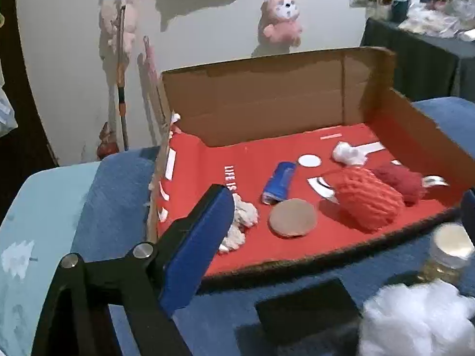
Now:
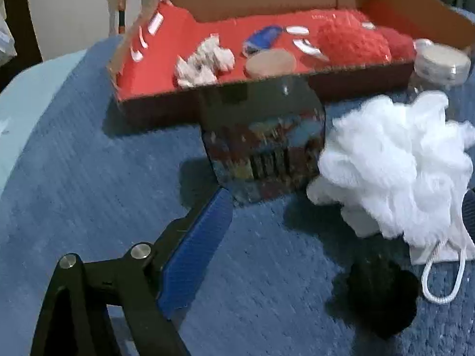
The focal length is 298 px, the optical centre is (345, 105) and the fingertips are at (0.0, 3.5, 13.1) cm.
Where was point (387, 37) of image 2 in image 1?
[399, 184]
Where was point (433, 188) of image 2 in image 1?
out of view
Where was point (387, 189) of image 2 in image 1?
out of view
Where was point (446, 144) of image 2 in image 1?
[455, 328]
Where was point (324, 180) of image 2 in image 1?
out of view
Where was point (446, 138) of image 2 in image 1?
[454, 323]
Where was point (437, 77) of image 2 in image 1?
[448, 264]
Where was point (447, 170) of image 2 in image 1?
[455, 344]
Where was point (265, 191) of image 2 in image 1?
[313, 353]
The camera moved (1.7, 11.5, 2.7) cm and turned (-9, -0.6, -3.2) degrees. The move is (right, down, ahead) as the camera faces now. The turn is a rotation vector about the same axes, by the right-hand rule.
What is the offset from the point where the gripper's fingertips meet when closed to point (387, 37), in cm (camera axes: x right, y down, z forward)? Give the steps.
In image 1: (399, 184)
Lens distortion: small
Corrected for the turn = (399, 184) rotated by (9, 0.6, 3.2) degrees = (398, 139)
Disparity in y = 139 - 37 = 102 px
Pixels from centre = 139 - 105 = 34 px
Depth = (focal length * move down - pixels from centre * move ahead) / disparity = (298 * 11.5 - 34 * 2.7) / 102 = (3427 - 91.8) / 102 = 3335.2 / 102 = 32.7 cm
Right of the camera ≈ 4.8 cm
Down from the camera ≈ -7.7 cm
Offset = (right, down, depth) - fingertips = (4.8, -7.7, 32.7) - (0.0, 3.5, 13.1) = (4.8, -11.2, 19.6) cm
Would the fingertips close on that exact spot? no
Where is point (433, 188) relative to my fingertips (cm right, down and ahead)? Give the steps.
In image 1: out of view, so can't triangulate
Depth by eye ≈ 14.1 cm
Right of the camera ≈ 4.4 cm
Down from the camera ≈ 4.2 cm
Offset = (right, down, depth) - fingertips = (4.4, 4.2, 14.1) - (0.0, 3.5, 13.1) = (4.4, 0.7, 1.0) cm
Would the fingertips close on that exact spot? maybe
